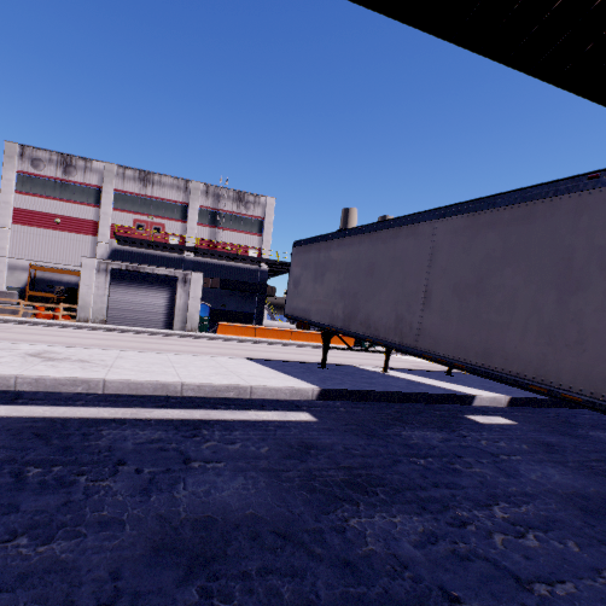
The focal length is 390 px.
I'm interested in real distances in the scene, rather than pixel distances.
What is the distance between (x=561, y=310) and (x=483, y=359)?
1.35 meters

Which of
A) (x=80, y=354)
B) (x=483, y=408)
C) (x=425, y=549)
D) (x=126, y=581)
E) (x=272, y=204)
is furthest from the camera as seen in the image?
(x=272, y=204)

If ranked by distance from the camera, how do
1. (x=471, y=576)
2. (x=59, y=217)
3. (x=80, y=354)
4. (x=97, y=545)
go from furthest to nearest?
1. (x=59, y=217)
2. (x=80, y=354)
3. (x=471, y=576)
4. (x=97, y=545)

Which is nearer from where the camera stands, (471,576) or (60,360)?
(471,576)

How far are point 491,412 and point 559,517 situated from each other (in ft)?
18.2

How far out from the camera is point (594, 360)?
4794mm

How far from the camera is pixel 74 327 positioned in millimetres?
23492

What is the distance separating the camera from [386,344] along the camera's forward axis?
27.8 ft

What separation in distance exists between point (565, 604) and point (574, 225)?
424 cm

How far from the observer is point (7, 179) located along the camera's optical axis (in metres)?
32.6

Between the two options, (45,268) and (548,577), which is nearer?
(548,577)

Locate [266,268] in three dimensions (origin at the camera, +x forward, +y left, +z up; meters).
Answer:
(41.77, 4.09, 3.60)

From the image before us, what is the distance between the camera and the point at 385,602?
2.73 m

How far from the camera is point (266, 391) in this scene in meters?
7.10

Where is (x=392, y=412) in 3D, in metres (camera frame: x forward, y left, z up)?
(8.44, -1.93, -2.40)

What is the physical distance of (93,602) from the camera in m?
2.28

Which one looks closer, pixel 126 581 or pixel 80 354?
pixel 126 581

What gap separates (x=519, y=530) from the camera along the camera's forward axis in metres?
4.10

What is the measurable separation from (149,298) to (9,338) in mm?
16850

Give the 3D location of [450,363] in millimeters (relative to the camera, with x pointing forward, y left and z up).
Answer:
(6752, -2499, -1061)

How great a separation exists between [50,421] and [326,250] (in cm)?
862

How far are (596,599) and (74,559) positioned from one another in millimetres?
4138

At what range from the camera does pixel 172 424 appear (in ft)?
18.9
